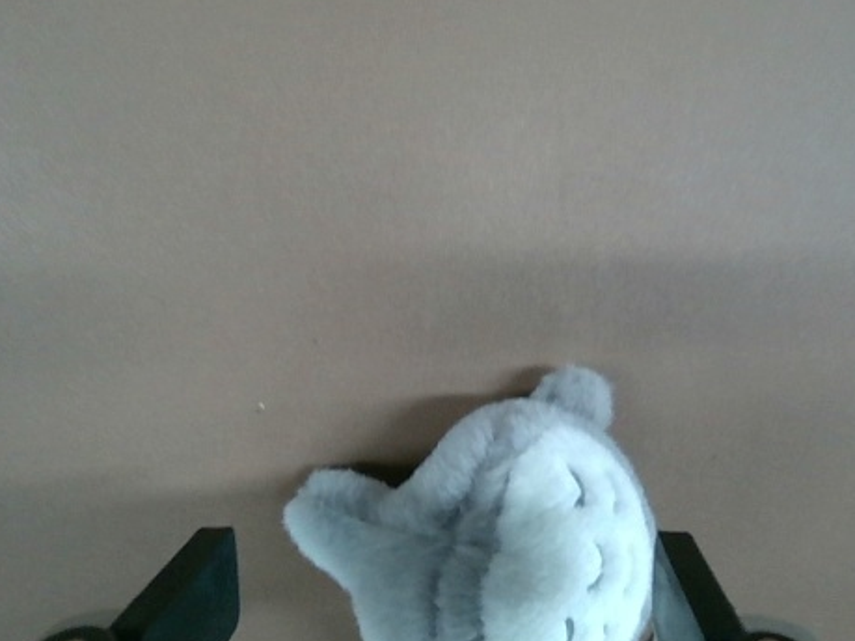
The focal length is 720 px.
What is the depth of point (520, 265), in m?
0.237
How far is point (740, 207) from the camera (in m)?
0.258
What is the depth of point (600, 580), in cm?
17.5
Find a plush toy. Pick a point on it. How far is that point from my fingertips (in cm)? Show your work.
Where the fingertips would meet: at (444, 573), depth: about 16.4 cm
Plush toy: at (494, 572), depth: about 16.7 cm
Forward = object depth - fingertip depth = 16.7 - 16.4 = 0.3 cm
Right of the fingertips: about 1.1 cm
Down from the fingertips: about 0.1 cm
Distance = sqrt(forward^2 + right^2 + down^2) = sqrt(0.3^2 + 1.1^2 + 0.1^2) = 1.1 cm
